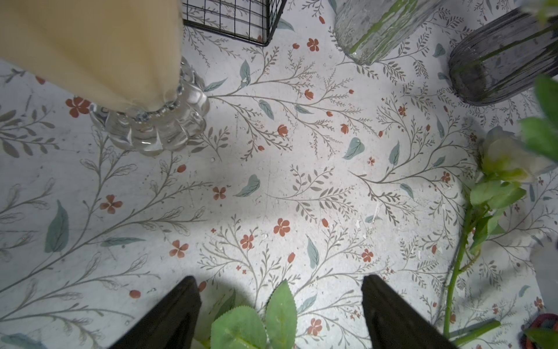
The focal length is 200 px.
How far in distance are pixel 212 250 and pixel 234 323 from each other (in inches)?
2.18

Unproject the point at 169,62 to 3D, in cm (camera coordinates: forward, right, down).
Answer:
(9.4, -5.2, -5.0)

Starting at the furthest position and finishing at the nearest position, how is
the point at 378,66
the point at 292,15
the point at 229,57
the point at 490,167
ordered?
the point at 490,167 → the point at 378,66 → the point at 292,15 → the point at 229,57

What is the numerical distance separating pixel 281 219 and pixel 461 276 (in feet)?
0.83

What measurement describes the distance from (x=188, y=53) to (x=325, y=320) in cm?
27.9

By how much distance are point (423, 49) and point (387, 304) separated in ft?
1.14

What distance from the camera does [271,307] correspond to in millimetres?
177

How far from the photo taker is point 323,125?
221 mm

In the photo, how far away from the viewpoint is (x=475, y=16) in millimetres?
334

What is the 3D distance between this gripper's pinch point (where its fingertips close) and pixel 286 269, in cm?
10.2

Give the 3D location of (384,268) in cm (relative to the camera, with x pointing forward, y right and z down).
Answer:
(22.0, 12.0, 10.0)

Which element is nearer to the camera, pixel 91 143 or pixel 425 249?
pixel 91 143

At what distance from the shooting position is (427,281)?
0.23 m

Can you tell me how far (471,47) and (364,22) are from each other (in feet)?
0.61

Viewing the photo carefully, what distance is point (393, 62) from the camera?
0.868 feet

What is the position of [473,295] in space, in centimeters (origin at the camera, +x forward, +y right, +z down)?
(25.4, 25.5, 14.8)

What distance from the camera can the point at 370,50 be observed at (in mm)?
227

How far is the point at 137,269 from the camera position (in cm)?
15.6

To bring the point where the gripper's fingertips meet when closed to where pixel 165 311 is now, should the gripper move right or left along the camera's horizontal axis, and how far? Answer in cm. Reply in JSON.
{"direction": "left", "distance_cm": 4.1}

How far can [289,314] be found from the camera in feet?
0.59

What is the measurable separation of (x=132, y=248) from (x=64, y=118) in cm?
11.1

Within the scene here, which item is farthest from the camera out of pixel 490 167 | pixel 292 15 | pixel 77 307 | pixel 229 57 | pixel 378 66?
pixel 490 167

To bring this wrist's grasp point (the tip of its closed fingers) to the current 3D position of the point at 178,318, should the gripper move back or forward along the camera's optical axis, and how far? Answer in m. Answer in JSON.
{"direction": "back", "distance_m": 0.018}

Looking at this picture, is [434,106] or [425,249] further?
[434,106]

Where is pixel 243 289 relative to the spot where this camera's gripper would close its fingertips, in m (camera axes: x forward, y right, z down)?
(0.081, -0.032, 0.047)

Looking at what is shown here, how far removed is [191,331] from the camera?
0.09 meters
